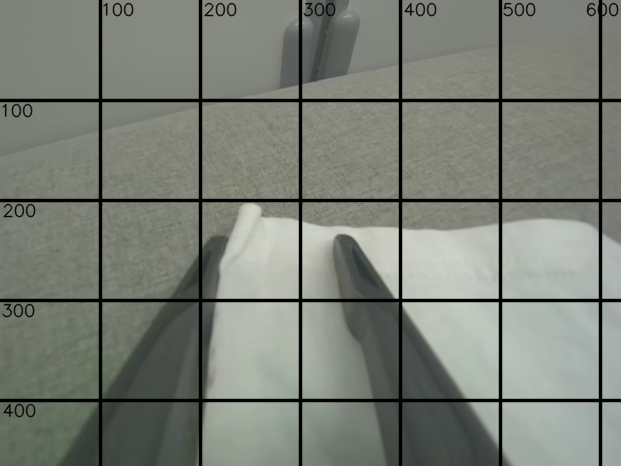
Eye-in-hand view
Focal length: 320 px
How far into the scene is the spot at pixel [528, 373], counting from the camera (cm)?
I'd say 9.2 centimetres.
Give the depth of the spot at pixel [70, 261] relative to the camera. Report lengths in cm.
The depth is 9.3 centimetres.
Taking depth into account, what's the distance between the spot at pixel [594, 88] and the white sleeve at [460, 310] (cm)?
Estimated: 17.9 centimetres.
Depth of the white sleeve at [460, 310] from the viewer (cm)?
Looks like 10.0 centimetres.
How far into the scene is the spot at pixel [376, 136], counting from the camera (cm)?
The depth is 14.1 centimetres.
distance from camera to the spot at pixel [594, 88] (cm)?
18.1 centimetres from the camera.
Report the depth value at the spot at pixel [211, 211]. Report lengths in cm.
10.8 centimetres, roughly.
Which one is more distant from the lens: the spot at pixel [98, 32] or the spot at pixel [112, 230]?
The spot at pixel [98, 32] is the more distant one.
